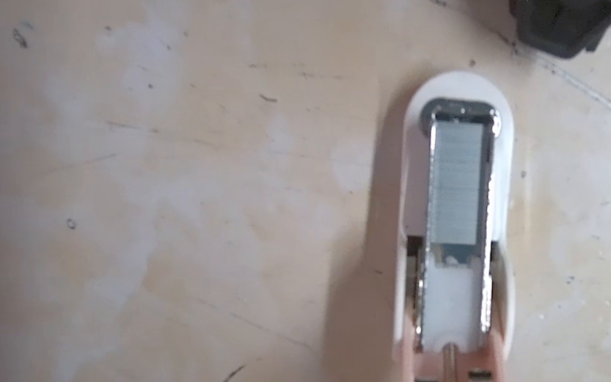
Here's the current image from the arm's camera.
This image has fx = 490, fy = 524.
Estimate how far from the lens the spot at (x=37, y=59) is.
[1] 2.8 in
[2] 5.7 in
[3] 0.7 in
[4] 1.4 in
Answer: [2] 5.7 in
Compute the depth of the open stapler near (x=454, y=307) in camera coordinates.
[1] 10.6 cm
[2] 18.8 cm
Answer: [1] 10.6 cm
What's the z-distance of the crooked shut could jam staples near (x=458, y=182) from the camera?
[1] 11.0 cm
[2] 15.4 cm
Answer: [1] 11.0 cm
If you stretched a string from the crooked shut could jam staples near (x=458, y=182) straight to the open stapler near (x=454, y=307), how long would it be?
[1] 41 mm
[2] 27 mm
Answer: [2] 27 mm
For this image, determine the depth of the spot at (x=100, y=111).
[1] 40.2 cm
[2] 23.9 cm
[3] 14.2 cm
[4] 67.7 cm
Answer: [3] 14.2 cm
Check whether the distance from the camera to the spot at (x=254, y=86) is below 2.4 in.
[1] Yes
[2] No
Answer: [2] No
